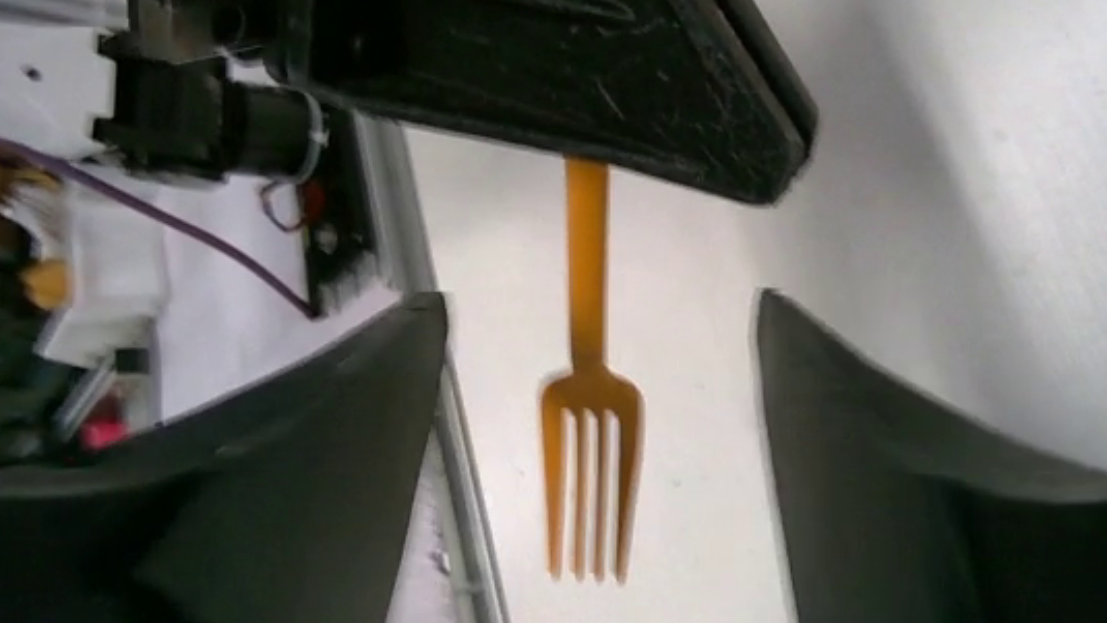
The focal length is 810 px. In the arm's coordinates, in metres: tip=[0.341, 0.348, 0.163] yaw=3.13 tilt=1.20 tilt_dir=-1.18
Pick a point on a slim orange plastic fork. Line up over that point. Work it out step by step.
Slim orange plastic fork: at (590, 394)
Spot straight below the gripper: (601, 311)
Offset right in the image: about -0.006 m
Offset up in the image: about -0.016 m
Image right, in the arm's axes = (cos(yaw), sin(yaw)) = (cos(3.13), sin(3.13)) = (-1.000, 0.012)
Image up, in the arm's axes = (-sin(yaw), cos(yaw)) = (-0.012, -1.000)
Move = offset right * image right + offset up * image up = -0.006 * (-1.000, 0.012) + (-0.016) * (-0.012, -1.000) = (0.006, 0.016) m
Target = tip + move = (0.341, 0.348) + (0.006, 0.016) = (0.347, 0.364) m
Distance to move = sqrt(0.006^2 + 0.016^2) = 0.017 m
Lined up before the move (within 0.02 m)? 0.017 < 0.02, so yes
